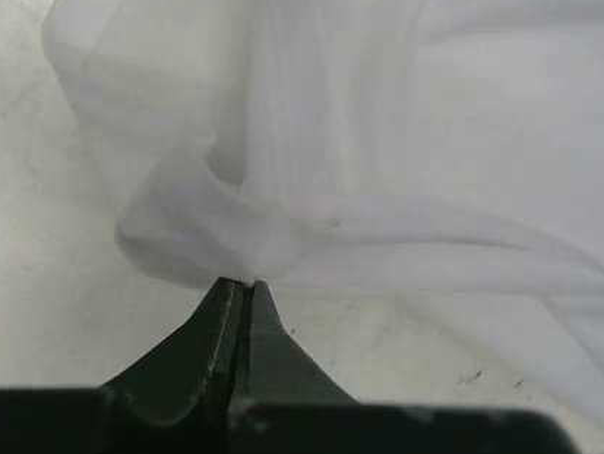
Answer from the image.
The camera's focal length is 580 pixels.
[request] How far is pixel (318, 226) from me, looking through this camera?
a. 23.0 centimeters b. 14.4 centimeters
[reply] a
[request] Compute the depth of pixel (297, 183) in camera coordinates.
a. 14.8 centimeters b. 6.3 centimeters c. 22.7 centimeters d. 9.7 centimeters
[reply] c
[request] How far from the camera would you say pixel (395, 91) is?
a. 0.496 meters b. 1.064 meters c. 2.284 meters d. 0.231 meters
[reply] d
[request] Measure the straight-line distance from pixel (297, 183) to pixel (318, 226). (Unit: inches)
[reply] 0.7 inches
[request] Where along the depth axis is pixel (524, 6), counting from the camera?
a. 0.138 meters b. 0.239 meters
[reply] b
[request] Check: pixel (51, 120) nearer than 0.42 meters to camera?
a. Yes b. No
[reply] a
